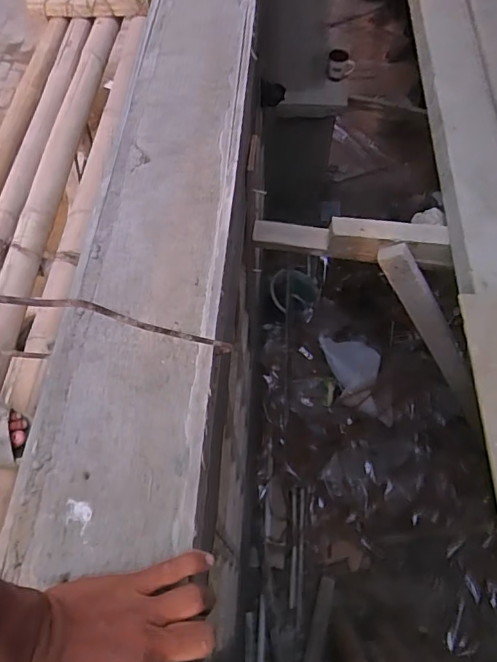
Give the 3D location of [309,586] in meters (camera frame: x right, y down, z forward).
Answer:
(0.214, 0.893, 1.760)

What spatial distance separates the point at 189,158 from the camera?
1.856ft

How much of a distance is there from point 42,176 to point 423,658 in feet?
5.423

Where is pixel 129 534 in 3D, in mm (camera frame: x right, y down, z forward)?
(-91, 156, 385)

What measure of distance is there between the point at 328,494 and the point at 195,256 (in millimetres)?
1516

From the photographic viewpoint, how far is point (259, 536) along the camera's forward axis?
1806mm

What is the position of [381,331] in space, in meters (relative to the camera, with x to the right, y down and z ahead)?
(0.543, 0.004, 2.065)

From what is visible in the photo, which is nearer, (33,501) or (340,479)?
(33,501)

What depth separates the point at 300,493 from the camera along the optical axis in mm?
1863

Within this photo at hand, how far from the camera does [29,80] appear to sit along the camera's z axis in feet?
4.178

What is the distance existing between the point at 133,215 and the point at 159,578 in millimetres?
351

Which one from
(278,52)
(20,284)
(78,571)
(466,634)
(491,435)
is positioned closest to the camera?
(78,571)

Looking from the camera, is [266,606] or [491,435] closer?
[491,435]

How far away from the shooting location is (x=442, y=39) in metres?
1.117

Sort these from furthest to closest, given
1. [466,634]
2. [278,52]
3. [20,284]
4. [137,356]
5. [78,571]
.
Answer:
[466,634], [278,52], [20,284], [137,356], [78,571]

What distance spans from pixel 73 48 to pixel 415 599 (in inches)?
77.98

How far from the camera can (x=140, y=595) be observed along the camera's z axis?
1.127 ft

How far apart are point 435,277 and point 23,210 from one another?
61.22 inches

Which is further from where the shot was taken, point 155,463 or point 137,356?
point 137,356

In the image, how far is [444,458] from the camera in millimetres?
1766

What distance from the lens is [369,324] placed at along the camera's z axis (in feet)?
6.694

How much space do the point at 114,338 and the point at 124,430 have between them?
0.088m

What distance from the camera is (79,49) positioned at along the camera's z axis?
1.320m
